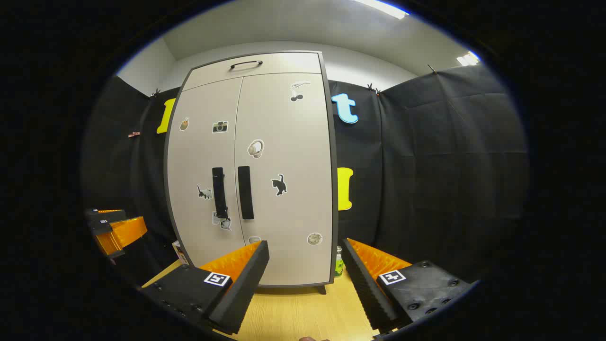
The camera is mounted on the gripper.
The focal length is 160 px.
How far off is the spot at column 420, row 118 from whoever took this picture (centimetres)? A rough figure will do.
70
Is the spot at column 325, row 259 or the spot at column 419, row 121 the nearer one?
spot at column 325, row 259
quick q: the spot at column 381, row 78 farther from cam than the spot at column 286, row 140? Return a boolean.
True
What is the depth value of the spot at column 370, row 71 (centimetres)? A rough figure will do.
122
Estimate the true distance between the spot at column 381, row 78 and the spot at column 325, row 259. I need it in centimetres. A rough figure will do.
193
